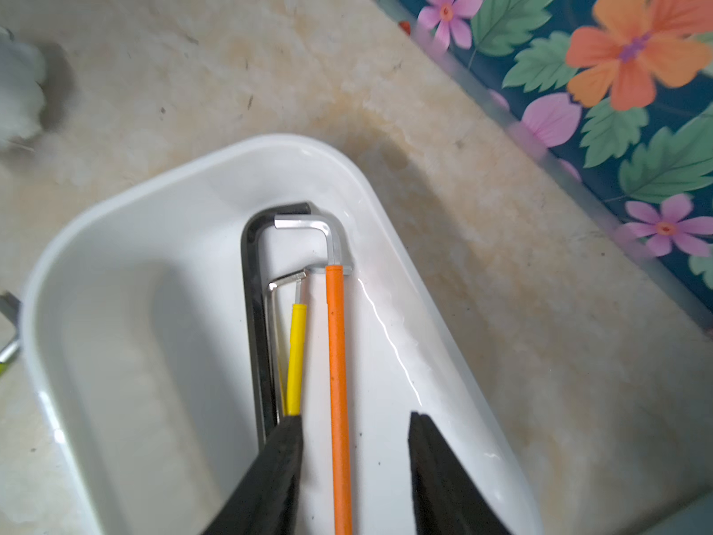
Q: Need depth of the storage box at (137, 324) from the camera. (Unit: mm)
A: 177 mm.
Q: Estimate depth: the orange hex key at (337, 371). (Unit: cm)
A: 18 cm from the camera.
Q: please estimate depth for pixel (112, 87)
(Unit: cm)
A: I'd say 20 cm.
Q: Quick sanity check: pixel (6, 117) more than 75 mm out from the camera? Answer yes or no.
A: yes
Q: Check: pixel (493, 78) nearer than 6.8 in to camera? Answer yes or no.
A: no
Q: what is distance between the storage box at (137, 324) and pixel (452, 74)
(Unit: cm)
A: It's about 30 cm.
